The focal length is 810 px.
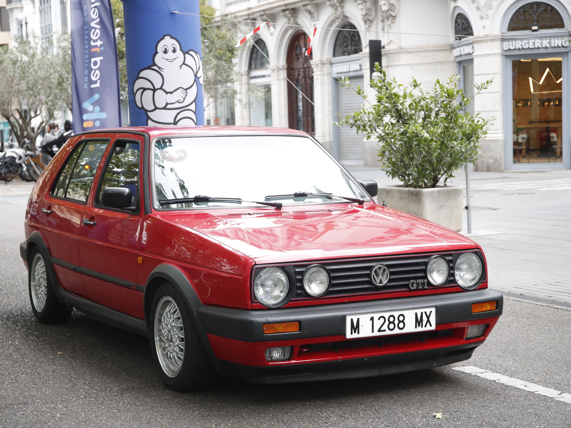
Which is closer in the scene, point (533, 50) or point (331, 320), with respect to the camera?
point (331, 320)

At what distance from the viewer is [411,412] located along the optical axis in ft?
13.6

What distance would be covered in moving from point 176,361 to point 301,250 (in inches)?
40.1

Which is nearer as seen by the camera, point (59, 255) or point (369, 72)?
point (59, 255)

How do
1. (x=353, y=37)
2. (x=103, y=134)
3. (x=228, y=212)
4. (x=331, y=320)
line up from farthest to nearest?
(x=353, y=37) > (x=103, y=134) > (x=228, y=212) > (x=331, y=320)

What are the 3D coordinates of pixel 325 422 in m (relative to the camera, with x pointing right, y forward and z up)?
(0.20, 3.99, -1.02)

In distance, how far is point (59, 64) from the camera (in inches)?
1298

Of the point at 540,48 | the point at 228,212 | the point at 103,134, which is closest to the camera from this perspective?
the point at 228,212

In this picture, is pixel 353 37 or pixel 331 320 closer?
pixel 331 320

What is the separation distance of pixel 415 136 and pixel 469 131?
683 millimetres

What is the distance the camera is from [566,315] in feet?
21.3

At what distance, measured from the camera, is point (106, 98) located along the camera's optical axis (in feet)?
40.8

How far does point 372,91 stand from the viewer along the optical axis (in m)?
28.3

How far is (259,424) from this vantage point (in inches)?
157

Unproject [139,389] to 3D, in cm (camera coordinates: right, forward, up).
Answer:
(-83, 463, -100)

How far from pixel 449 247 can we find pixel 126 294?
6.49 feet

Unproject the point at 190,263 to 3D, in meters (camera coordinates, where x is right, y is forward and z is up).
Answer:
(-0.51, 4.32, -0.26)

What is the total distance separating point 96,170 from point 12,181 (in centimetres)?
2473

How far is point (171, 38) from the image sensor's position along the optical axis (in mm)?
11392

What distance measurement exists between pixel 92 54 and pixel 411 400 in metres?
9.26

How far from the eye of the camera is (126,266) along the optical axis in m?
4.94

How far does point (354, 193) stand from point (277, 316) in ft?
5.51

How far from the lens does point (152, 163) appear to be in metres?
5.03
